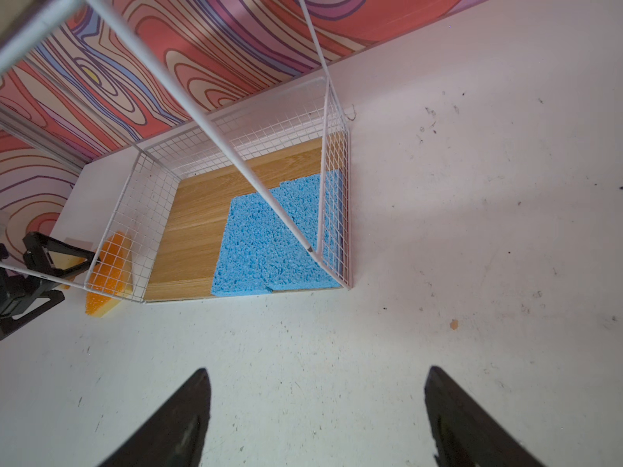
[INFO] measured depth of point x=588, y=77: 25.0 cm
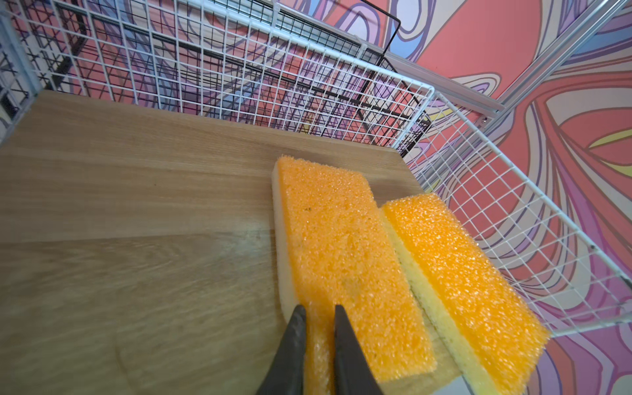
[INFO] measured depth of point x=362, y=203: 14.9 cm
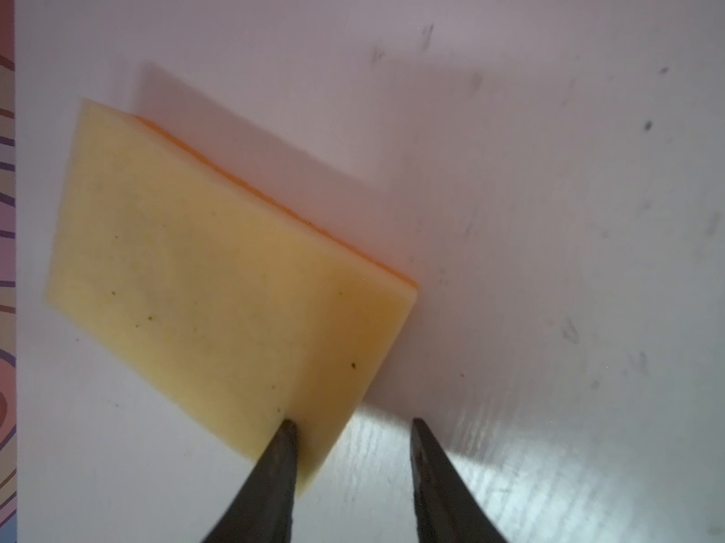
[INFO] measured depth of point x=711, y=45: 6.9 cm
